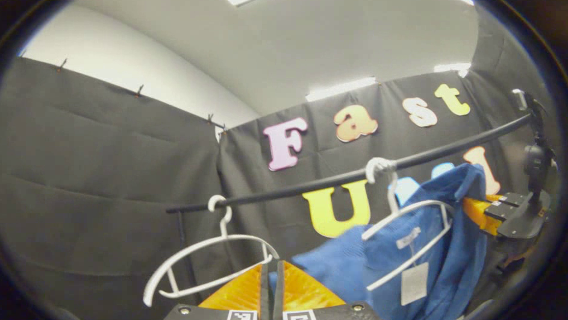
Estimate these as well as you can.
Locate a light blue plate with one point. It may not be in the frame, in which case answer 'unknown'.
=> unknown
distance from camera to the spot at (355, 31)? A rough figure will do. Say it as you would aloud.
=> One hundred sixty-three centimetres.
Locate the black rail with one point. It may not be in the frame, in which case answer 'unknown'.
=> (351, 175)
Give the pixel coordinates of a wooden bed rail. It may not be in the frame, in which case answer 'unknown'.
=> unknown
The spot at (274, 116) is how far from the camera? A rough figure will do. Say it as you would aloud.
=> One hundred thirty-nine centimetres.
